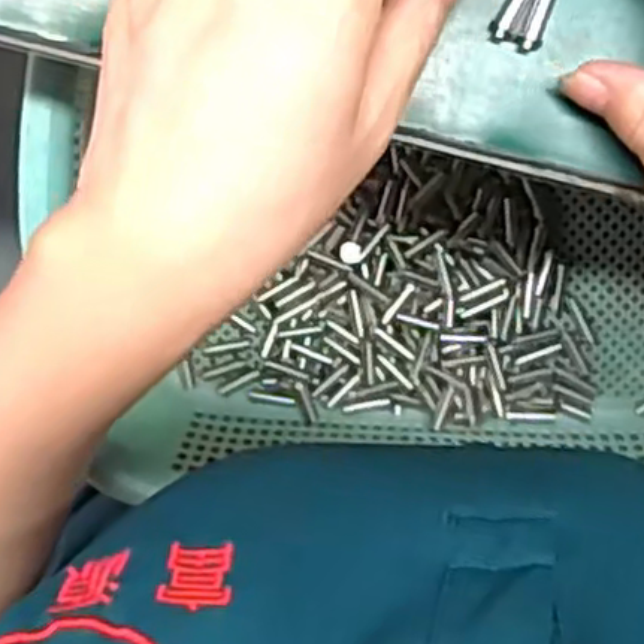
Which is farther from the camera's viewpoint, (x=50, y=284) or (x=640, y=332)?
(x=640, y=332)

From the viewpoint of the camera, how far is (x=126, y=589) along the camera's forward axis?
231mm

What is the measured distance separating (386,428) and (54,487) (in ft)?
0.605

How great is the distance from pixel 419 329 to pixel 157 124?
22.2 centimetres

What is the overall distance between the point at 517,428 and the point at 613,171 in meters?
0.175

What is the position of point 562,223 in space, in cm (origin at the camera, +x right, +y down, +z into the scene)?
(10.2, -4.2, 42.0)

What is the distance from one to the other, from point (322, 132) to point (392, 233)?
0.197 meters

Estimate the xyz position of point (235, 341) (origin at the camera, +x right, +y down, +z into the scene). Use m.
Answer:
(-0.039, 0.009, 0.448)

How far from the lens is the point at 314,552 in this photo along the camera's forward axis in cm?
23.7

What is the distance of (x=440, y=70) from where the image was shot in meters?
0.289

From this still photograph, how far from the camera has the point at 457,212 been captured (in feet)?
1.388

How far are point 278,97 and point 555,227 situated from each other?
221mm

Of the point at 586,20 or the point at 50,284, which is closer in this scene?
the point at 50,284

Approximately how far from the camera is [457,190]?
0.421 metres

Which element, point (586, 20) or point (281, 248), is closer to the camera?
point (281, 248)

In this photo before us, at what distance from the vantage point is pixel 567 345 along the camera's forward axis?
0.432m

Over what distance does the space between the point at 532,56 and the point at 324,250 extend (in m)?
0.166

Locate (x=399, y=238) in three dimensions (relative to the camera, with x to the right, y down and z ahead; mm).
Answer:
(34, -36, 428)

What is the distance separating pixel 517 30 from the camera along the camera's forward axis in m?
0.284

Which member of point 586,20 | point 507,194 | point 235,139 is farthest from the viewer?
point 507,194

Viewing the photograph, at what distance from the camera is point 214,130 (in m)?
0.230

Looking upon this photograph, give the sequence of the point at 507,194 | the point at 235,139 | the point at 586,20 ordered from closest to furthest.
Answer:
the point at 235,139
the point at 586,20
the point at 507,194

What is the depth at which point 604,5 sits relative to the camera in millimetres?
284
